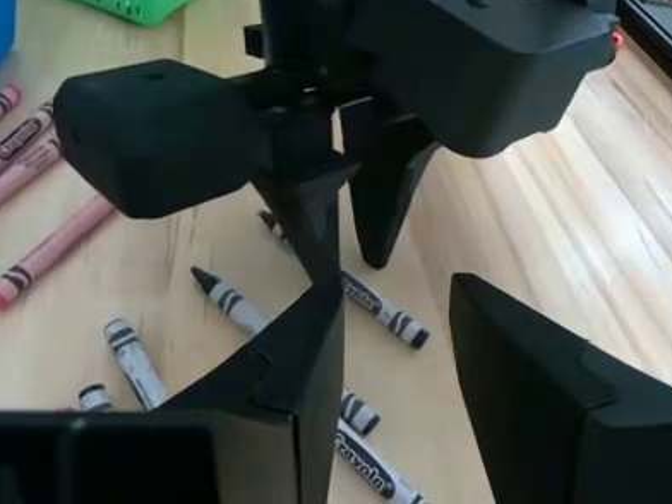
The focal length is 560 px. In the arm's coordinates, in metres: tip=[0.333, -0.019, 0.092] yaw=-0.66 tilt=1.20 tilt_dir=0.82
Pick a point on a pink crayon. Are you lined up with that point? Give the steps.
Pink crayon: pixel (18, 280)
Where the gripper would land if lowered vertically: (315, 490)
Offset right in the image ~ -0.114 m
Offset up in the image ~ 0.060 m
Image right, in the arm's axes = (cos(yaw), sin(yaw)) = (cos(-0.66), sin(-0.66)) = (0.790, -0.613)
Image up, in the arm's axes = (-sin(yaw), cos(yaw)) = (0.613, 0.790)
Move = offset right * image right + offset up * image up = -0.114 * (0.790, -0.613) + 0.060 * (0.613, 0.790) = (-0.053, 0.117) m
New position = tip + move = (0.333, -0.019) + (-0.053, 0.117) = (0.280, 0.098) m
Distance to move = sqrt((-0.053)**2 + 0.117**2) = 0.128 m
Lined up (within 0.02 m)? 0.128 >= 0.02, so no
